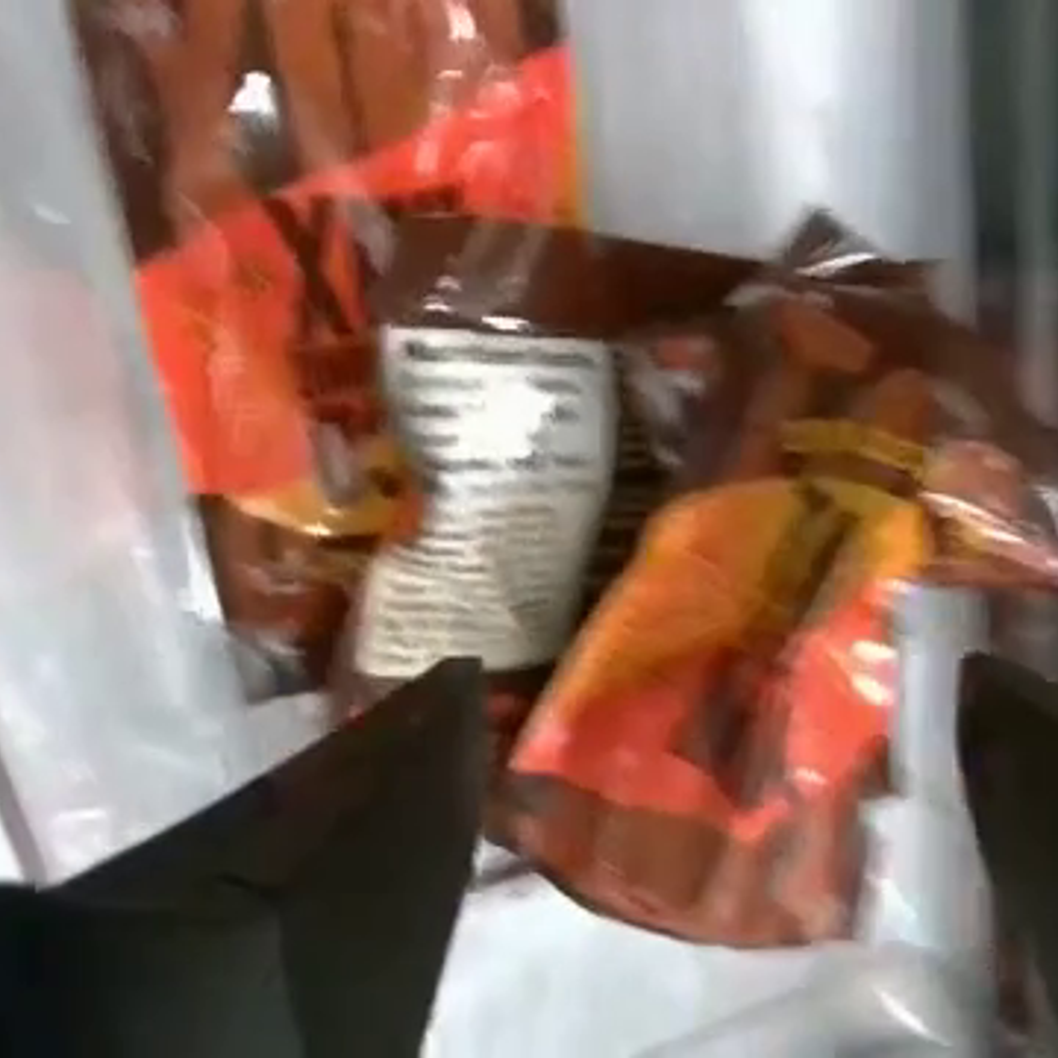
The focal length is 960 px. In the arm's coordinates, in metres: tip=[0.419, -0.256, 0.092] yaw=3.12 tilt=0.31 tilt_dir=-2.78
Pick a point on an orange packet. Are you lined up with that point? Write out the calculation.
Orange packet: pixel (709, 662)
Going straight down, the gripper lands at: (638, 591)
Gap right in the image ≈ 0.011 m
Gap up in the image ≈ -0.013 m
Image right, in the arm's axes = (cos(yaw), sin(yaw)) = (cos(3.12), sin(3.12)) = (-1.000, 0.022)
Image up, in the arm's axes = (-sin(yaw), cos(yaw)) = (-0.022, -1.000)
Move = gap right × image right + gap up × image up = 0.011 × (-1.000, 0.022) + (-0.013) × (-0.022, -1.000) = (-0.011, 0.013) m
New position = tip + move = (0.419, -0.256) + (-0.011, 0.013) = (0.408, -0.243) m
Length of the move = √((-0.011)² + 0.013²) = 0.017 m
Lined up (within 0.02 m)? 0.017 < 0.02, so yes
